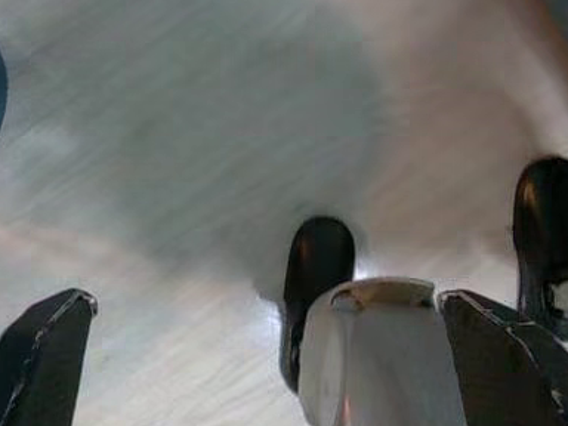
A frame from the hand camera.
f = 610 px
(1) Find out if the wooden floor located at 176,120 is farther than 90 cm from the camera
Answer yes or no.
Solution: no
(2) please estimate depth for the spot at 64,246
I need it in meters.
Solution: 0.619 m
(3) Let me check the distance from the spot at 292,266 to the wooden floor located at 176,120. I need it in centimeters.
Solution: 19.2 cm
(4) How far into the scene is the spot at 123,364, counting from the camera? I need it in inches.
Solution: 25.2 in
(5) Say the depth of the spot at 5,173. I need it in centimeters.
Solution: 59.6 cm
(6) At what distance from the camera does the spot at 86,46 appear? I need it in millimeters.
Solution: 589 mm
